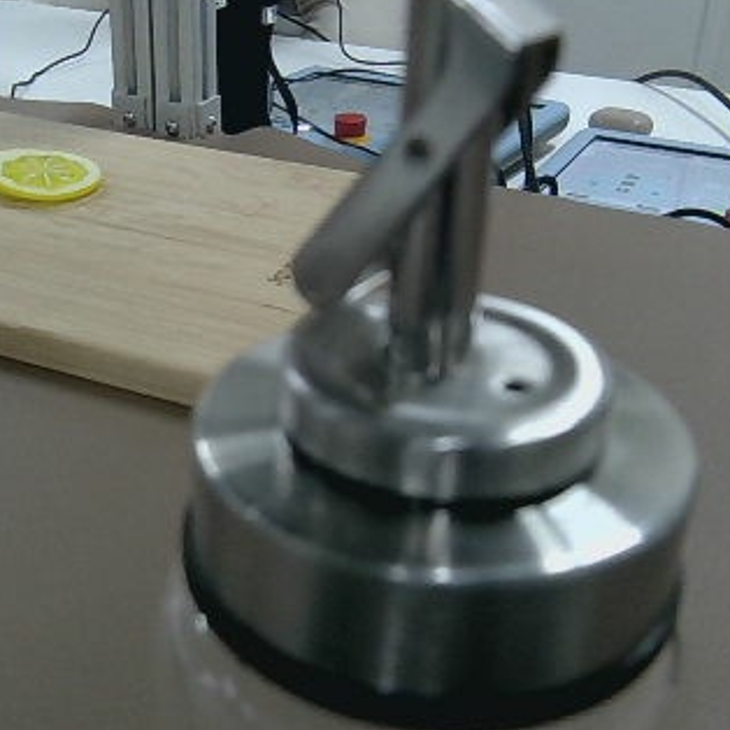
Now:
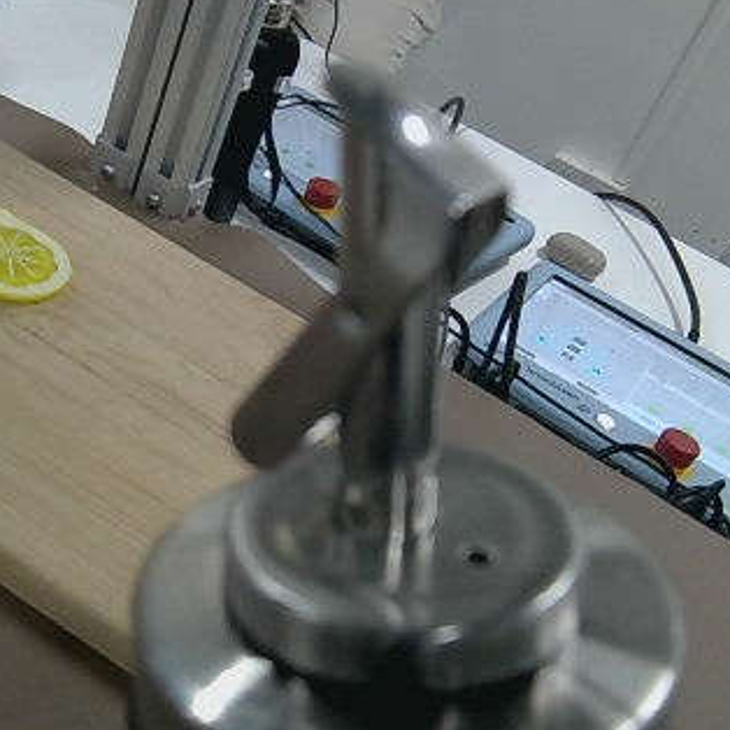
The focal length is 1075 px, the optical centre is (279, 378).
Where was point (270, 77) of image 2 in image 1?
[255, 7]
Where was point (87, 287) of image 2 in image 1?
[119, 184]
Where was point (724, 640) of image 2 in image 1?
out of view
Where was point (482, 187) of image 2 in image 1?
moved
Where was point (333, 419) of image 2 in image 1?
moved
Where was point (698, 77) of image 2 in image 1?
out of view
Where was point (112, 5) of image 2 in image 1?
hidden
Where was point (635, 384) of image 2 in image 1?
[697, 195]
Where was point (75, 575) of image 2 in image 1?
[133, 345]
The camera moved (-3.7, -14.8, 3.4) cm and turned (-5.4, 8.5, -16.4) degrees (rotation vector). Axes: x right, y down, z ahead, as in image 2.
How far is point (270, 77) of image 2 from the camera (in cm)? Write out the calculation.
Match in image 1: (255, 7)
Lens distortion: small
With the camera's turn undone = (255, 7) rotated by (5.4, -8.5, 16.4) degrees = (218, -127)
Shift in y = -127 - 77 = -204 px
Pixels from centre = -127 - 378 = -505 px
Depth = (focal length * move down - pixels from centre * move ahead) / shift = (1075 * (-14.8) - (-505) * 3.4) / (-204) = (-15910 - (-1717)) / (-204) = -14193 / (-204) = 69.6 cm
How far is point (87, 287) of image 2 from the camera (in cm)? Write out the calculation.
Match in image 1: (119, 184)
Lens distortion: small
With the camera's turn undone = (119, 184) rotated by (5.4, -8.5, 16.4) degrees = (28, 8)
Shift in y = 8 - 287 = -279 px
Pixels from centre = 8 - 378 = -370 px
Depth = (focal length * move down - pixels from centre * move ahead) / shift = (1075 * (-14.8) - (-370) * 3.4) / (-279) = (-15910 - (-1258)) / (-279) = -14652 / (-279) = 52.5 cm
